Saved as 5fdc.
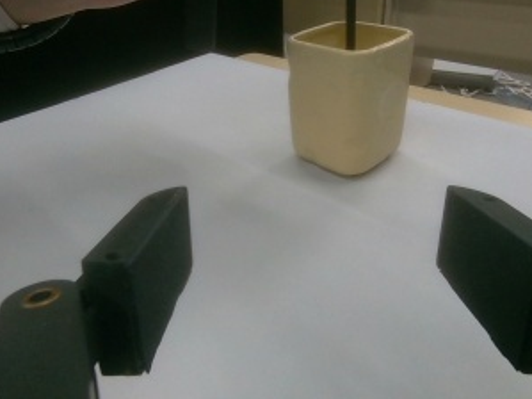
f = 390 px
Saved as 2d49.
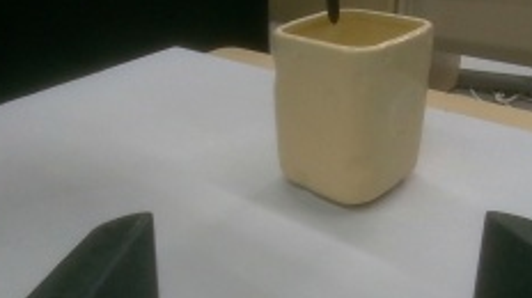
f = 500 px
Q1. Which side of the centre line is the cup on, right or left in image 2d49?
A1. right

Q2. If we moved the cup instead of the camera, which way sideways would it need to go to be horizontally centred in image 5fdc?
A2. left

